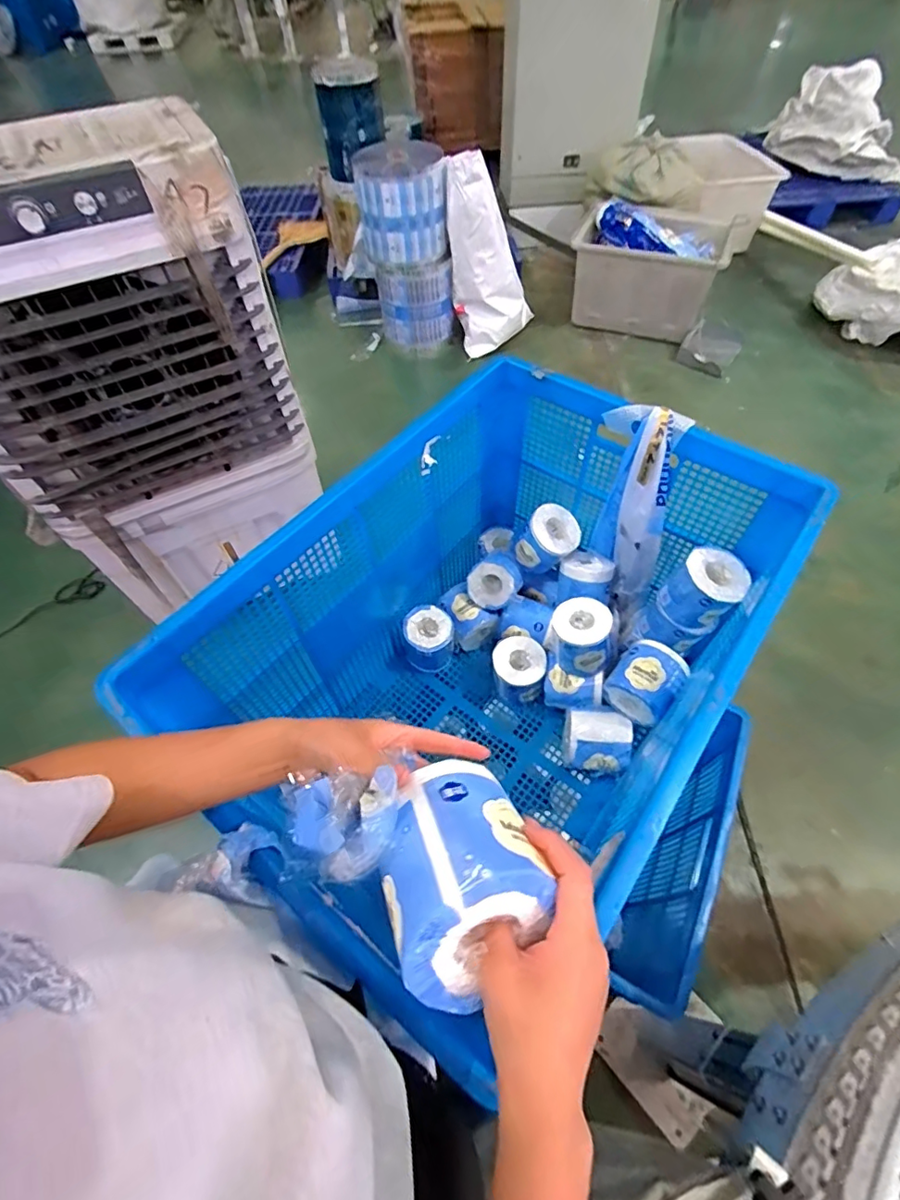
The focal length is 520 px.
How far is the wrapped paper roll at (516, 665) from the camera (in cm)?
104.7
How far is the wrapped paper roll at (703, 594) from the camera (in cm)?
87.1
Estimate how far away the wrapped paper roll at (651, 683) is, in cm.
90.0
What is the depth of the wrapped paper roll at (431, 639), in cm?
109.4
